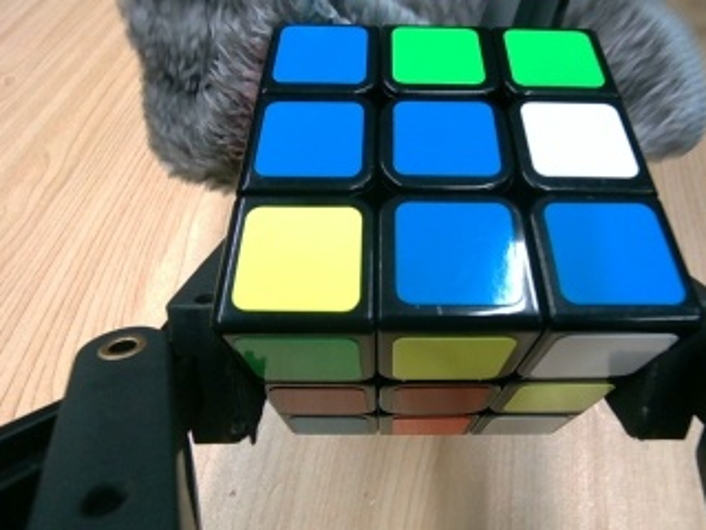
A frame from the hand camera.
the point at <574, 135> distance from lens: 0.075 m
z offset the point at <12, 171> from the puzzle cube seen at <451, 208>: 0.190 m
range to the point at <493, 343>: 0.065 m
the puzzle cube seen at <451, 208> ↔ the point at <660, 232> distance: 0.031 m
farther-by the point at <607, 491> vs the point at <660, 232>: 0.071 m
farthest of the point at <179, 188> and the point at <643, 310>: The point at <179, 188>
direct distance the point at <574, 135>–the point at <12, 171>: 0.283 m
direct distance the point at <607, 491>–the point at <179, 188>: 0.214 m
